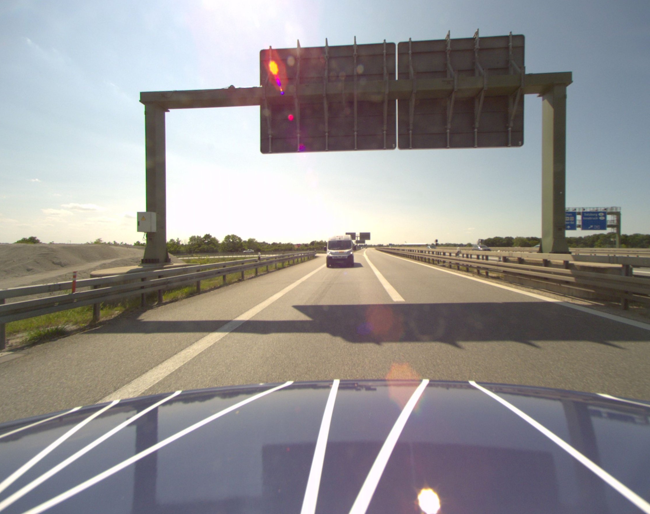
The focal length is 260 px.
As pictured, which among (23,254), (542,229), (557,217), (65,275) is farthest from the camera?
(23,254)

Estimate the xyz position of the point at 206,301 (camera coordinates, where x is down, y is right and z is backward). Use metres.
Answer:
(1.41, -3.73, -8.59)

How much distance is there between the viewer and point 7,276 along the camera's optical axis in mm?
38770

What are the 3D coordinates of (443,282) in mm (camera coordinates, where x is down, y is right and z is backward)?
(1062, 4964, -10837)

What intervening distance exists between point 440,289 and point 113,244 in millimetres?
81521

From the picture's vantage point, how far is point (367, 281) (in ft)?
38.8

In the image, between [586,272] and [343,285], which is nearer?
[586,272]

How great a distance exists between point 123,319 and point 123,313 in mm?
744

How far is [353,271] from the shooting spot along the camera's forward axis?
16346 millimetres

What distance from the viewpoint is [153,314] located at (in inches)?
285

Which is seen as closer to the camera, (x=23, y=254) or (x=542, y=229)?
(x=542, y=229)

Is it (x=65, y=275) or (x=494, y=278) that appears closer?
(x=494, y=278)

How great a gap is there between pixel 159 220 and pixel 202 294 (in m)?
3.30

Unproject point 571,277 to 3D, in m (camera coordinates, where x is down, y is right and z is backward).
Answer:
(0.54, 6.47, -6.63)

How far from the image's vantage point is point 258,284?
1218 cm

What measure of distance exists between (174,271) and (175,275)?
188 centimetres

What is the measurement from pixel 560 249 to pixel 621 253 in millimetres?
23674

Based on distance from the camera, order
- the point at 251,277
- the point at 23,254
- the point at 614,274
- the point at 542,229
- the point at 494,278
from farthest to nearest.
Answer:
the point at 23,254 > the point at 251,277 > the point at 494,278 > the point at 542,229 > the point at 614,274

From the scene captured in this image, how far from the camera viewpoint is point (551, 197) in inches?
337

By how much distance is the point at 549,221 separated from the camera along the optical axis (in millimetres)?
8664

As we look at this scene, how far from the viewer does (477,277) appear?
486 inches

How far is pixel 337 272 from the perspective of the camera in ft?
53.5

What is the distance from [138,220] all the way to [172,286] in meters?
3.29
